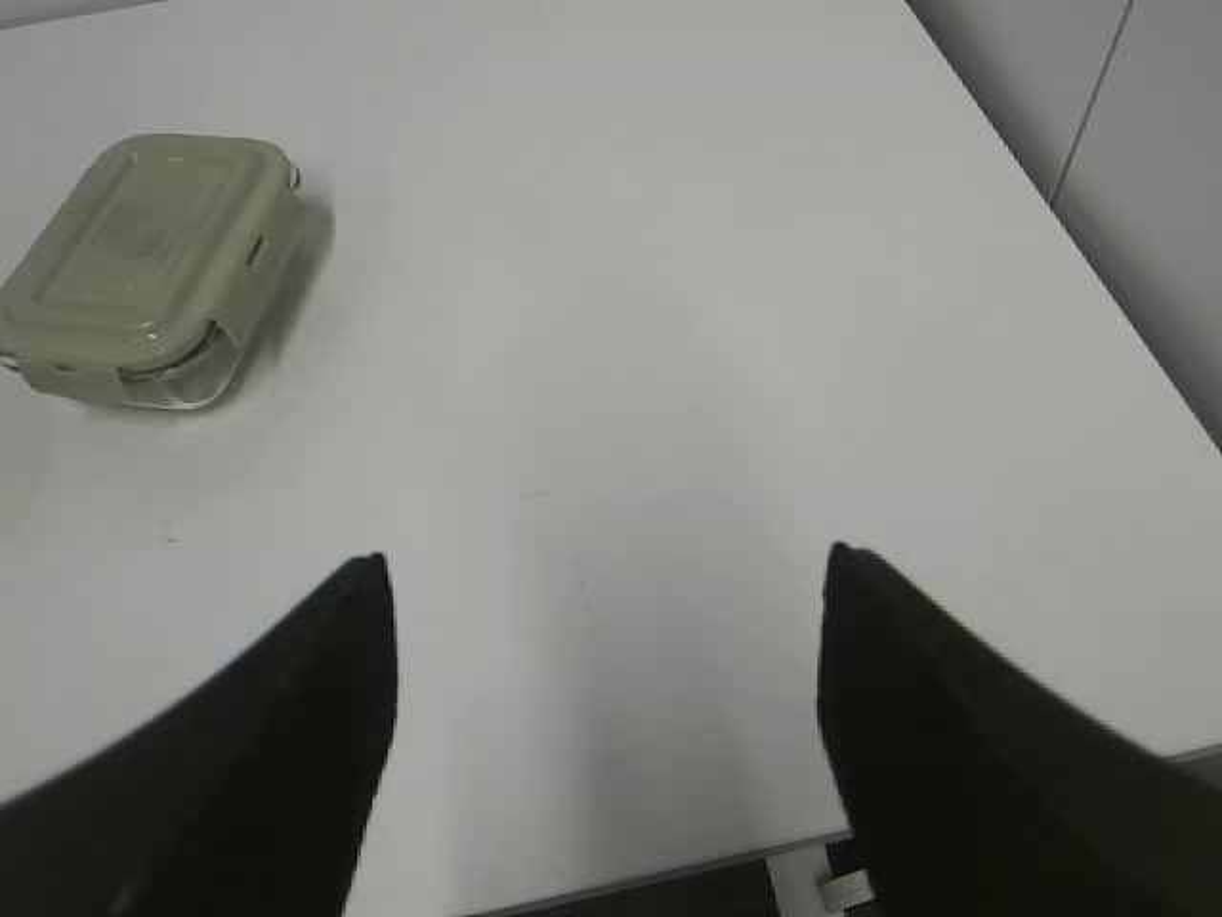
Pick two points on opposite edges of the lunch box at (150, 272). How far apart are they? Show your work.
Physical size ≈ 13.7 cm
Endpoints: (87, 402), (216, 138)
Apparent size = sqrt((216 - 87)^2 + (402 - 138)^2) = 294 px
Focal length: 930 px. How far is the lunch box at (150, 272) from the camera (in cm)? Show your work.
Distance from the camera = focal length * physical size / apparent size = 930 * 13.7 / 294 = 43.3 cm
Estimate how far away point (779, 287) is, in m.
0.45
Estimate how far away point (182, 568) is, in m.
0.38
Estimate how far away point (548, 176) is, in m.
0.51
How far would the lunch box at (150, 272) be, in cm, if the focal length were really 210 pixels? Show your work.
Distance from the camera = focal length * physical size / apparent size = 210 * 13.7 / 294 = 9.8 cm
